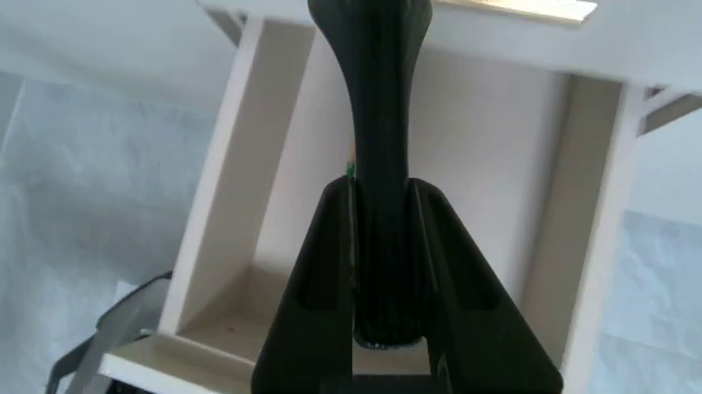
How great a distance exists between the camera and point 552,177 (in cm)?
47.0

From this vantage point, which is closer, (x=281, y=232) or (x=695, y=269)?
(x=281, y=232)

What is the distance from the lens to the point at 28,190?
40.50 inches

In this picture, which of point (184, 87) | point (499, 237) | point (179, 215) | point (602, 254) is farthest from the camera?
point (179, 215)

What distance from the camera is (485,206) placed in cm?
48.4

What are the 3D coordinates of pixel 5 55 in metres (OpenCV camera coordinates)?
(-0.693, -0.284, 0.787)

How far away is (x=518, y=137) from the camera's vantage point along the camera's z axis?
0.48 m

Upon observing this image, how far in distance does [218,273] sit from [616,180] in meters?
0.38

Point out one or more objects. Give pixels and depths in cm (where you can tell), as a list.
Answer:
- black utensil (378, 131)
- drawer (499, 142): 48.8 cm

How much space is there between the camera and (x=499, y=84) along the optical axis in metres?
0.49

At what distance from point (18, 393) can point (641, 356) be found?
141.7 centimetres

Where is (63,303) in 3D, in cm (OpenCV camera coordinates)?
(-71.9, 26.6, 97.3)

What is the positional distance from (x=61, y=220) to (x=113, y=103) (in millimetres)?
330

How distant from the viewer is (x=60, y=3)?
445 millimetres

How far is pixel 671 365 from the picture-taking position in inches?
29.71

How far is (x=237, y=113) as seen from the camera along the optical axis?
1.209 ft

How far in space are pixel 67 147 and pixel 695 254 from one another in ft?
4.84

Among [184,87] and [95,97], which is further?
[95,97]
